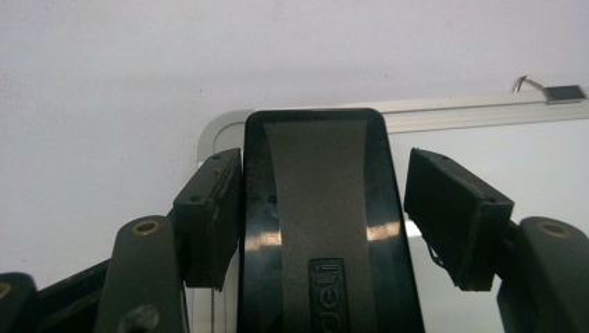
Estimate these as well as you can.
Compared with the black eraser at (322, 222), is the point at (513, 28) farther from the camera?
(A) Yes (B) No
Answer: A
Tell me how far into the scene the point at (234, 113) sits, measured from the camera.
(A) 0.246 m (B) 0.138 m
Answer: B
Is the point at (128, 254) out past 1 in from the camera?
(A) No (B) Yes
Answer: B
